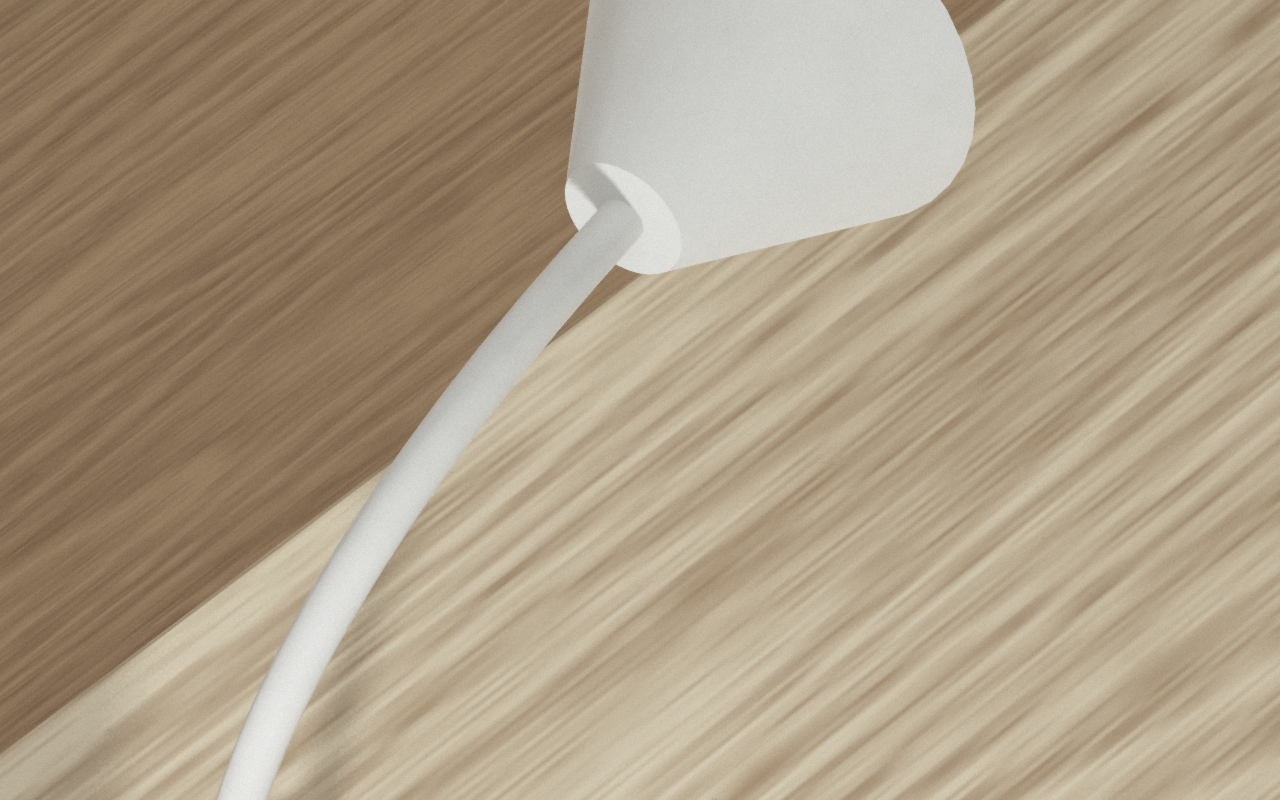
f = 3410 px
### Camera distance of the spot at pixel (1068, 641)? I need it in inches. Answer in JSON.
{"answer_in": 52.9}

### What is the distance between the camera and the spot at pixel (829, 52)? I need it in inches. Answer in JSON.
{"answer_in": 38.6}

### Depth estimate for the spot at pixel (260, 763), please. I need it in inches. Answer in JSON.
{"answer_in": 38.3}

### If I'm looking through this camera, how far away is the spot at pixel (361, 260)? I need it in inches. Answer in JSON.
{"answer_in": 84.1}

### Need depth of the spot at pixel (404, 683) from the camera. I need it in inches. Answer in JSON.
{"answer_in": 52.8}

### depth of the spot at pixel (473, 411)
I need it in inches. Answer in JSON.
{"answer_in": 37.1}

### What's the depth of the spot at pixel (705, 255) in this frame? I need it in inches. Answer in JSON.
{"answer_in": 39.1}

